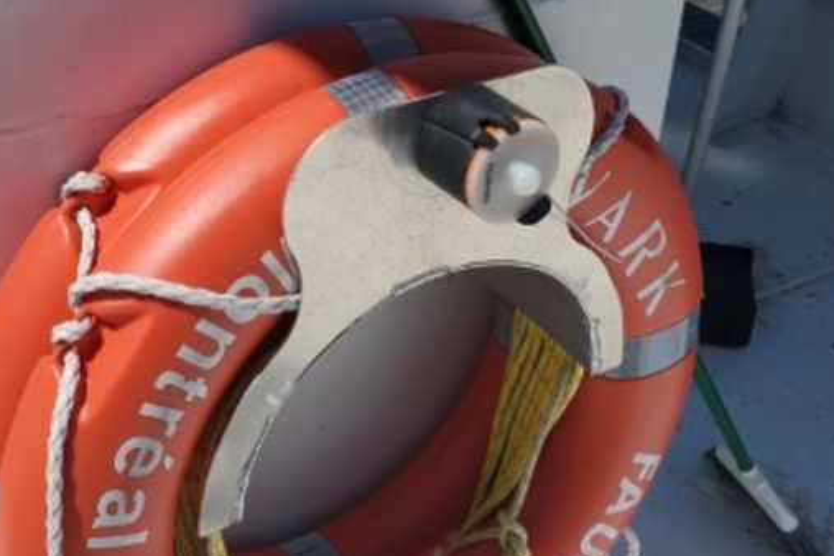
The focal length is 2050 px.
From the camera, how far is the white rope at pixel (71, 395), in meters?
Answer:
Approx. 1.717 m
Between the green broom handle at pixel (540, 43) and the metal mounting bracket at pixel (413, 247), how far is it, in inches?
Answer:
Approx. 14.4 in
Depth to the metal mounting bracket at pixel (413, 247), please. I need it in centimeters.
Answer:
Approx. 177.7 cm
